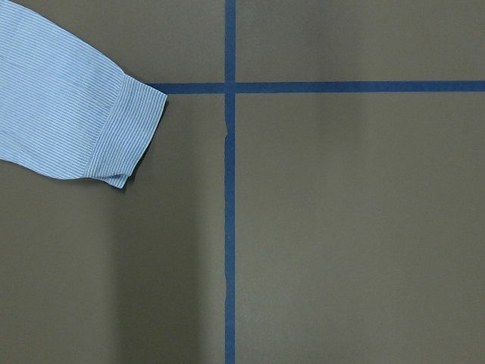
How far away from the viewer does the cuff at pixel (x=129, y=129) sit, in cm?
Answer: About 33.0 centimetres.
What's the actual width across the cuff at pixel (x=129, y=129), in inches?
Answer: About 1.7 inches.
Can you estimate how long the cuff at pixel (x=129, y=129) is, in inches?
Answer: About 3.9 inches.
